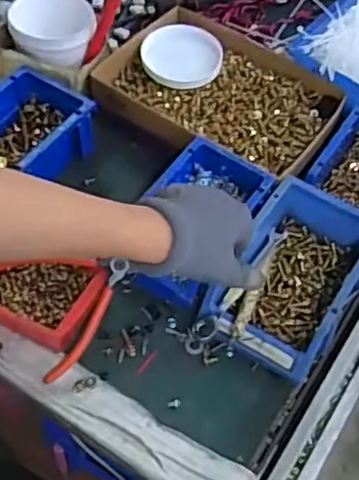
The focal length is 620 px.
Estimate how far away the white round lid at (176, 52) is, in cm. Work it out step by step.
Edges: (139, 55), (223, 55)
True size ≈ 10.4 cm
Apparent size = 223 − 139 = 84 px
Distance from the camera = focal length × true size / apparent size = 620 × 10.4 / 84 = 76.8 cm
